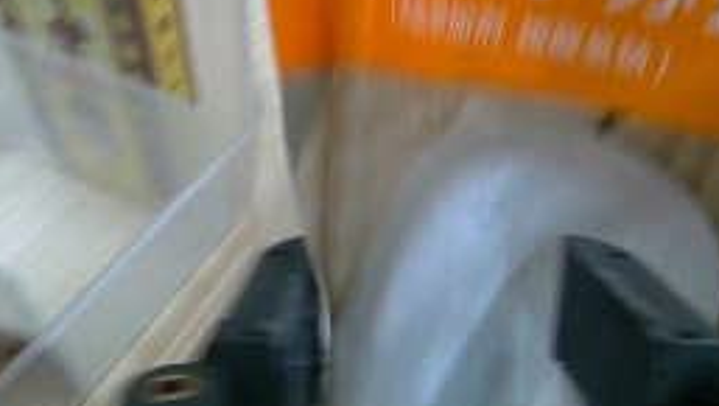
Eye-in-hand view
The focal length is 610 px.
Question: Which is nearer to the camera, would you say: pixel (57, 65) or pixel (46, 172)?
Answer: pixel (57, 65)

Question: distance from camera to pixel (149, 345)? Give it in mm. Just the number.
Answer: 207

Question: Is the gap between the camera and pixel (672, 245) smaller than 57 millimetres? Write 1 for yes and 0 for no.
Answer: 0

